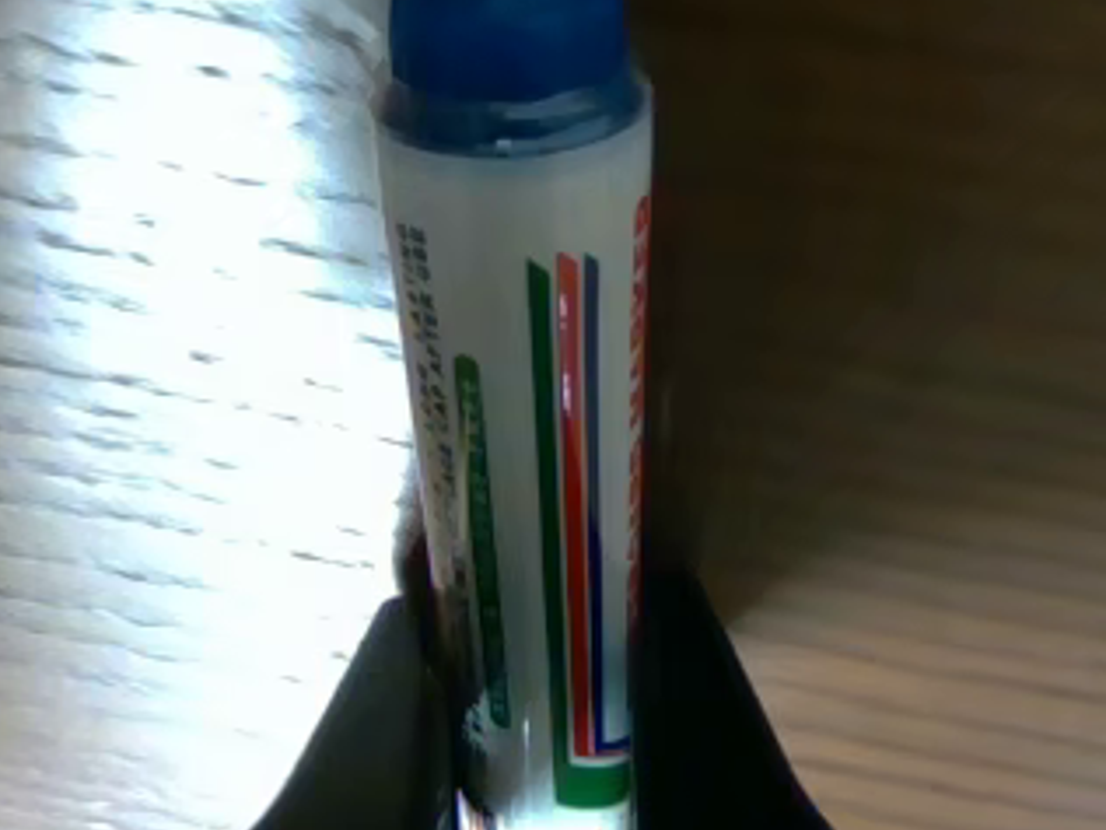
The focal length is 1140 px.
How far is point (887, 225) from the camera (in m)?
0.08
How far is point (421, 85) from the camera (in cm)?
5.9
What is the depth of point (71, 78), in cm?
7.6
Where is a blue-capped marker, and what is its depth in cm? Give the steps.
Pixel: (526, 302)
Edges: (414, 423), (642, 423)
Apparent size = 642 − 414 = 228 px
True size ≈ 1.3 cm
Depth = focal length × true size ÷ apparent size = 1140 × 1.3 ÷ 228 = 6.5 cm
